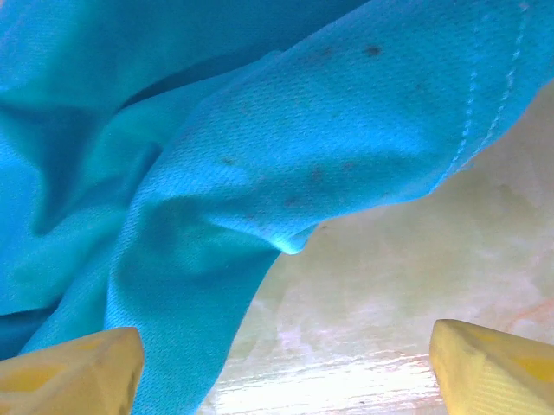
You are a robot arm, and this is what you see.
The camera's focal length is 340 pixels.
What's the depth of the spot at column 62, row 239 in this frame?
0.137 meters
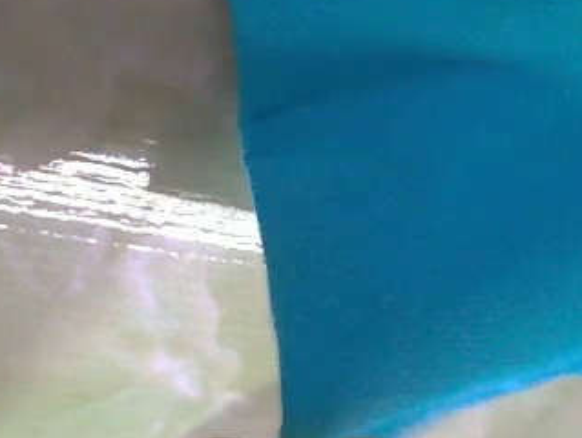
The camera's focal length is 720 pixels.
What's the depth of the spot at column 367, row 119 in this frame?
0.143 meters
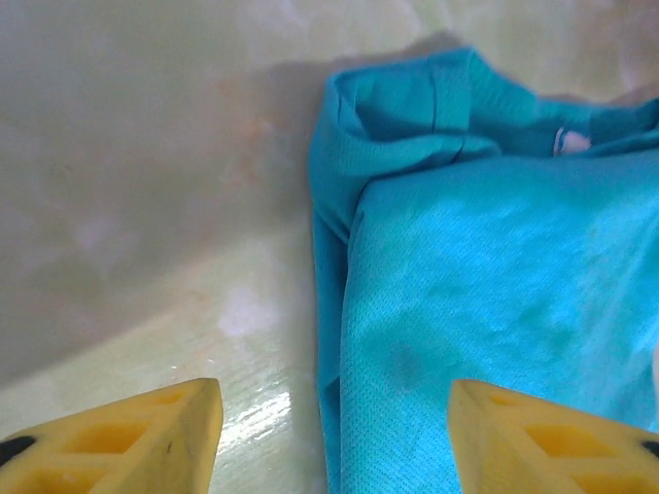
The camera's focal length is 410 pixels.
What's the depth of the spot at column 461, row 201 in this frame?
0.126 meters
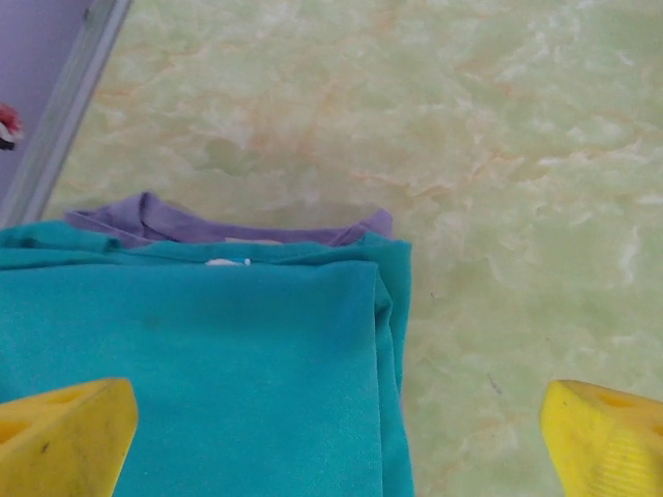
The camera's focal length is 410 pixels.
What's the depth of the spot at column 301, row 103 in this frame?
0.306 meters
